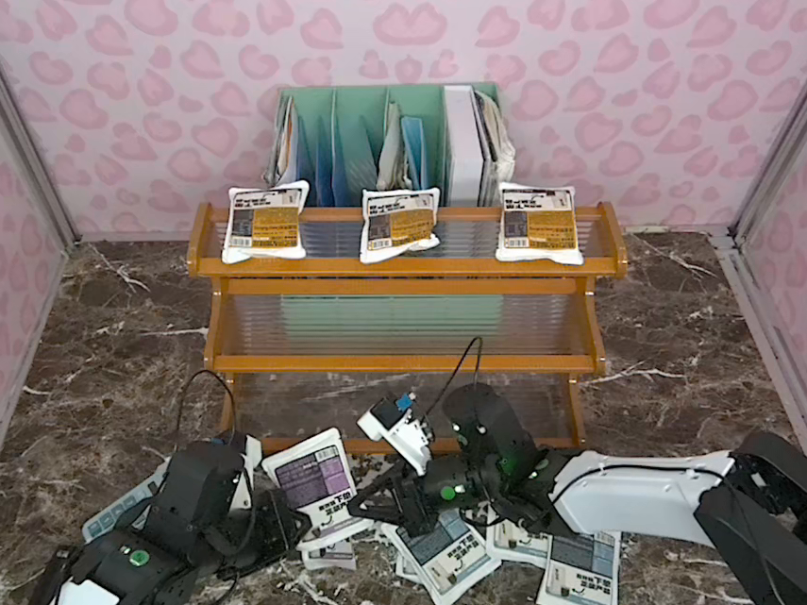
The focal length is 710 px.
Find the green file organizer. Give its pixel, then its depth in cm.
(456, 141), 97.6 cm
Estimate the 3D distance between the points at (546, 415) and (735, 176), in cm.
55.3
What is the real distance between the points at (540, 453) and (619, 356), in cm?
40.5
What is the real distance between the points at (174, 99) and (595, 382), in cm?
76.2
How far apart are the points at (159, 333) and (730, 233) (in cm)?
100.3
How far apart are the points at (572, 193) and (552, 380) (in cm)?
32.4
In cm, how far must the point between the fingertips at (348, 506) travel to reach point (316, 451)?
7.4
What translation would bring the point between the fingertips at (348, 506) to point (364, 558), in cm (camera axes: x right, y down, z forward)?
1.8, 8.3, 6.2
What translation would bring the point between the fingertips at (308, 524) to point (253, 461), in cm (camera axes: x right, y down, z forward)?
-5.7, -8.1, -3.6
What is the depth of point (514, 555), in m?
0.870
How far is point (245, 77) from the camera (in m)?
1.050
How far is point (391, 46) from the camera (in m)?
1.019
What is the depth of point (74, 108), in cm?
108.7
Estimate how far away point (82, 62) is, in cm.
102.4
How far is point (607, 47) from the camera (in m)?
1.020
